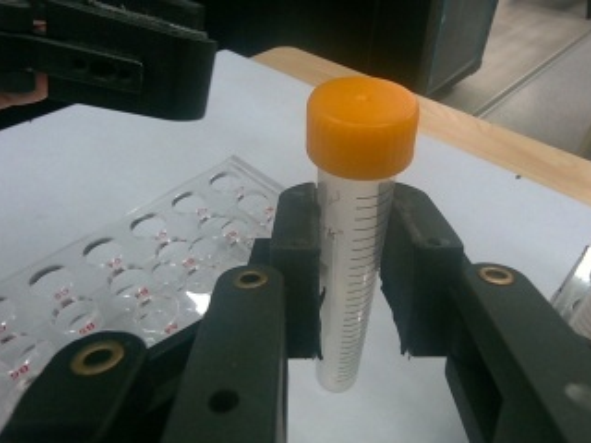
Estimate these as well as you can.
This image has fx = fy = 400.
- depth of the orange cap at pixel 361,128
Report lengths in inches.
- ~2.5 inches
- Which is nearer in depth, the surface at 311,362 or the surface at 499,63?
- the surface at 311,362
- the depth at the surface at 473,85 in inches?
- ~75.3 inches
